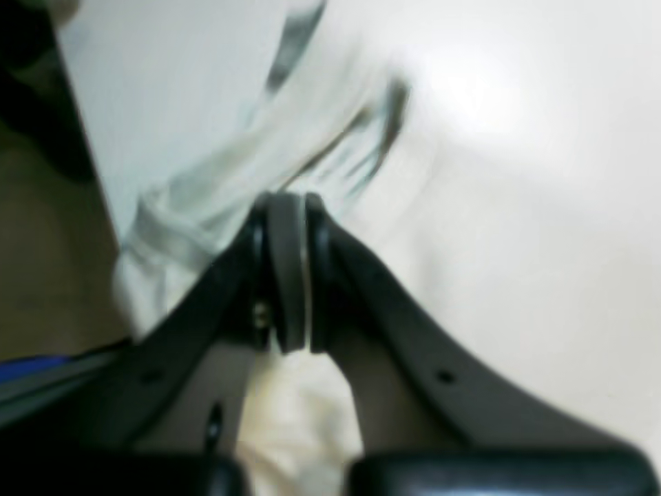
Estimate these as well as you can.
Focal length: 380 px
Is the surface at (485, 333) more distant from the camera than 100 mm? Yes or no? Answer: yes
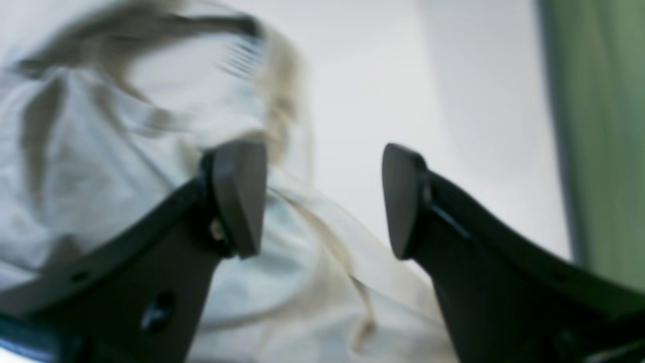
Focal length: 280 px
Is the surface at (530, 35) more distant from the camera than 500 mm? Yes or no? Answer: no
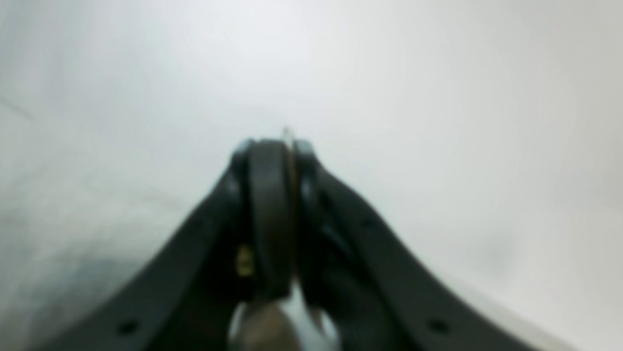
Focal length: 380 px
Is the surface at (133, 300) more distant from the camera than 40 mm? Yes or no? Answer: yes
